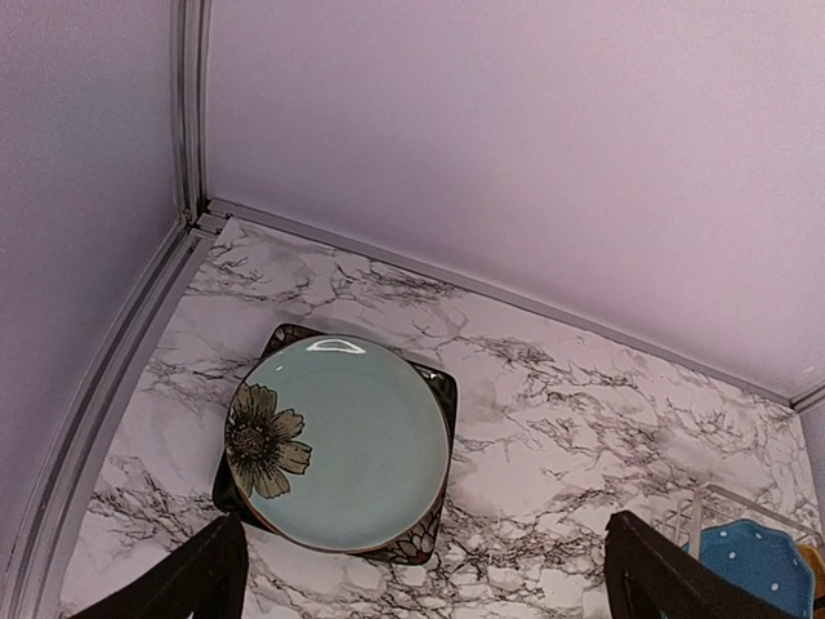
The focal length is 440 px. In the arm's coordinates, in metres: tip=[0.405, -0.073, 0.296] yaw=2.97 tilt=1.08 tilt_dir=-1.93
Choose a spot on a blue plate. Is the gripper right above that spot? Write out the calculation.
Blue plate: at (757, 557)
Where the gripper would land: (315, 575)
Offset right in the image ≈ 0.379 m
Offset up in the image ≈ -0.030 m (measured parallel to the ground, though from here the point appears above the landing spot)
Image right, in the arm's axes = (cos(yaw), sin(yaw)) = (cos(2.97), sin(2.97)) = (-0.985, 0.171)
Image up, in the arm's axes = (-sin(yaw), cos(yaw)) = (-0.171, -0.985)
Move = offset right × image right + offset up × image up = 0.379 × (-0.985, 0.171) + (-0.030) × (-0.171, -0.985) = (-0.368, 0.094) m
Target = tip + move = (0.405, -0.073) + (-0.368, 0.094) = (0.037, 0.021) m
Length of the move = √((-0.368)² + 0.094²) = 0.380 m
Lined up (within 0.02 m)? 0.380 ≥ 0.02, so no
